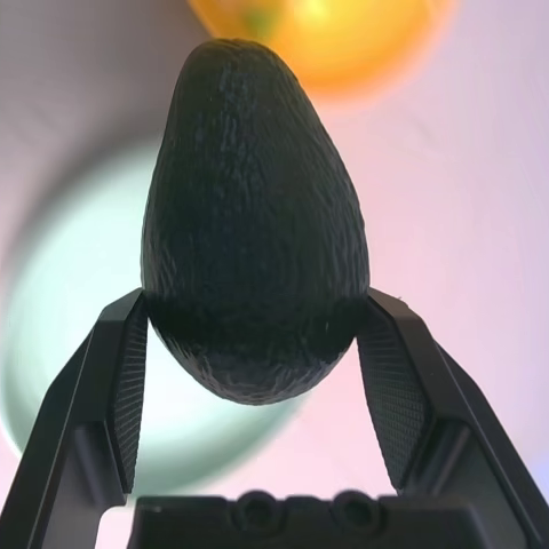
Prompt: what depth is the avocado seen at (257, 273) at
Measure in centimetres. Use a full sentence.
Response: As far as I can tell, the avocado seen at (257, 273) is 9.4 centimeters from the camera.

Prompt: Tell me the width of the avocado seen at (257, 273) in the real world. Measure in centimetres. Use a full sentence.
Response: From the image, the width of the avocado seen at (257, 273) is estimated at 5.1 centimeters.

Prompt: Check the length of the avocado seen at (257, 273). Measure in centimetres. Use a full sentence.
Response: The actual length of the avocado seen at (257, 273) is close to 8.8 centimeters.

